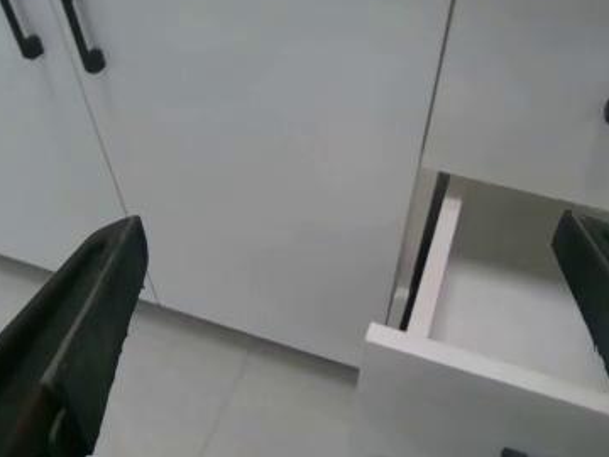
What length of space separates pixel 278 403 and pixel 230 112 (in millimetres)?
549

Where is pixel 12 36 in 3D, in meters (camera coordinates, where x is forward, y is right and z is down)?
(0.616, -0.316, -0.207)

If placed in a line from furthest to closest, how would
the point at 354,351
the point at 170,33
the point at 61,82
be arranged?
1. the point at 354,351
2. the point at 61,82
3. the point at 170,33

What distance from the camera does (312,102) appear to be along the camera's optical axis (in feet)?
1.786

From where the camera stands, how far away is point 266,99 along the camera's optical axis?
0.559m

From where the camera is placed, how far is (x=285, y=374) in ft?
3.197

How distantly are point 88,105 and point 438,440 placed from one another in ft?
1.709

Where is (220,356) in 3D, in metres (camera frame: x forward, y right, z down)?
(0.998, -0.154, 0.227)

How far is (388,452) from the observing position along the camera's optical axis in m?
0.548

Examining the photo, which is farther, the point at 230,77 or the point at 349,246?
the point at 349,246

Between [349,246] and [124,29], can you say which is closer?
[124,29]

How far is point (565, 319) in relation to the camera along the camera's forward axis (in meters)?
0.640

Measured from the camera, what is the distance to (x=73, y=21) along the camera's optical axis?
54.3 centimetres

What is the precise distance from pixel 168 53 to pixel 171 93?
0.049 meters

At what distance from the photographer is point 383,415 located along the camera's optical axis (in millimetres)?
497

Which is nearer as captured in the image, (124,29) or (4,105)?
(124,29)

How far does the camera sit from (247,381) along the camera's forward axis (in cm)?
96.8

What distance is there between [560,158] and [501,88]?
0.087m

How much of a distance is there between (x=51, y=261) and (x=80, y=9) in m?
0.527

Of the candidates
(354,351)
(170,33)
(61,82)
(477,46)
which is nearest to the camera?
(477,46)

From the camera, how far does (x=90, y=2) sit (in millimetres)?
548

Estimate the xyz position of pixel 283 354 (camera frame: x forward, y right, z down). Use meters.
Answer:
(0.998, -0.042, 0.224)

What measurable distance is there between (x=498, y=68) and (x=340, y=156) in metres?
0.180
